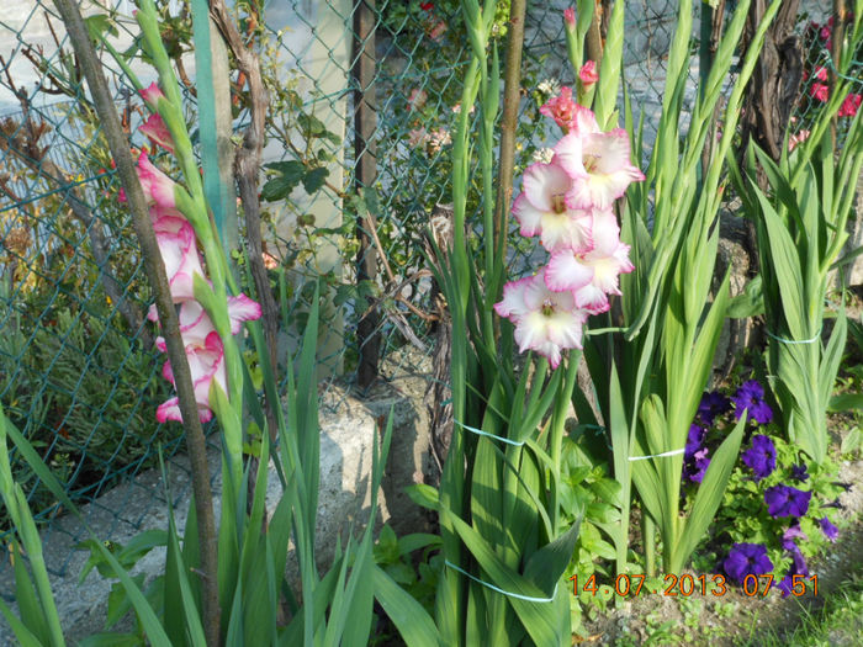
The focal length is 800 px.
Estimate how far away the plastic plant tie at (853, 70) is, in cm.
237.4
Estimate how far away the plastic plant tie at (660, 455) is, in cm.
190.8
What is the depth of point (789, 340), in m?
2.229
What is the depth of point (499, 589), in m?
1.484
